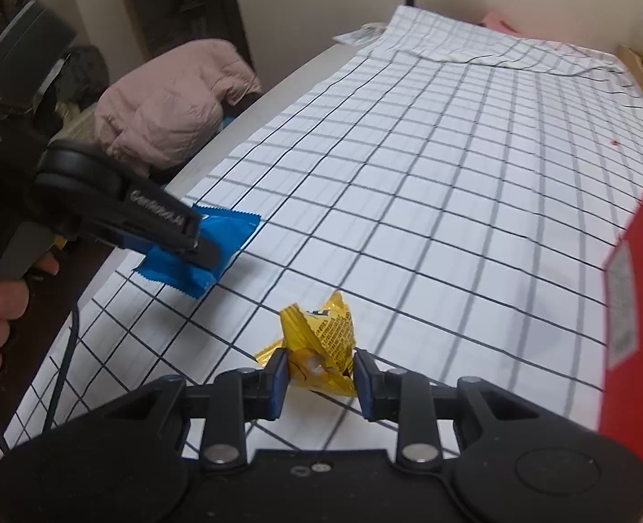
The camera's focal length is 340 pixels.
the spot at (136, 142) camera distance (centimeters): 81
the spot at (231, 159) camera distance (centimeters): 40
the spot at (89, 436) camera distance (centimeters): 5
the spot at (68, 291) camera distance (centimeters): 125
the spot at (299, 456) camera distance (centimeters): 6
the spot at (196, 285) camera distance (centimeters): 21
